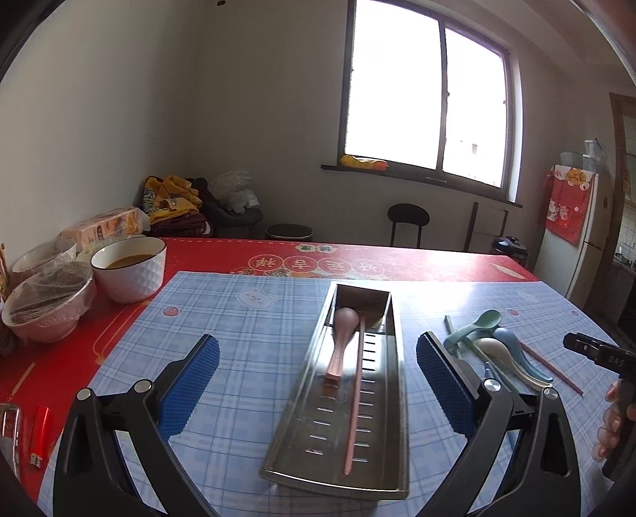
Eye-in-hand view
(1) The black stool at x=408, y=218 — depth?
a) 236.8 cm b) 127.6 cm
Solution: b
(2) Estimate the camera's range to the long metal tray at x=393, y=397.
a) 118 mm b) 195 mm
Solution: b
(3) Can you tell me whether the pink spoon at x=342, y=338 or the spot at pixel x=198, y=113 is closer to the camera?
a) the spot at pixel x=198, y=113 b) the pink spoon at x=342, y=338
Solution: b
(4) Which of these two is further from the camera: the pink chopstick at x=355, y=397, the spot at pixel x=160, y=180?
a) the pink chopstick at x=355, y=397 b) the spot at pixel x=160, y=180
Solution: b
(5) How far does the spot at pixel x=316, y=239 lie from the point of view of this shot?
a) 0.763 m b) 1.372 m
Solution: b
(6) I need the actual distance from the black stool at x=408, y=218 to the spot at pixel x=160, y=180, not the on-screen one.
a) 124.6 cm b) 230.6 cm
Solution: a
